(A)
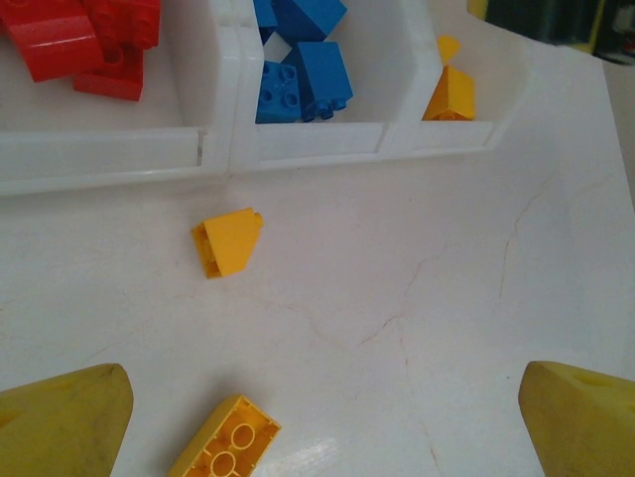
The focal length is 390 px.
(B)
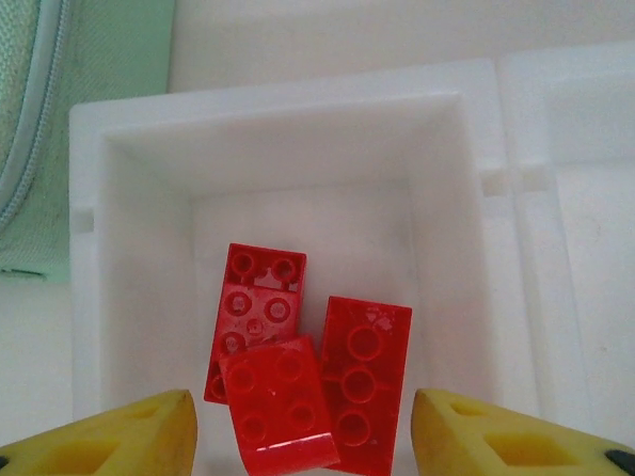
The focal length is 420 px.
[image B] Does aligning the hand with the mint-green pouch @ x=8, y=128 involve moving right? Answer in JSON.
{"value": false}
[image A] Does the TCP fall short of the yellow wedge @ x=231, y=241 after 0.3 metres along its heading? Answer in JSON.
{"value": false}
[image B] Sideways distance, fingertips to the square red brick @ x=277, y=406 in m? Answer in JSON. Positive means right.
{"right_m": -0.008}
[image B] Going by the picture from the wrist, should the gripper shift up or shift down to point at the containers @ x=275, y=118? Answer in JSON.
{"value": "up"}
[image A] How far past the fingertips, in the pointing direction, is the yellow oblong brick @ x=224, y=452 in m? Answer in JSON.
{"value_m": 0.063}
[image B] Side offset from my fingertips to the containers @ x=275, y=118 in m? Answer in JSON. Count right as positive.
{"right_m": -0.008}
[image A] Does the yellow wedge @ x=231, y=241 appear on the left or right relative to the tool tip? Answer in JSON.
{"value": "left"}
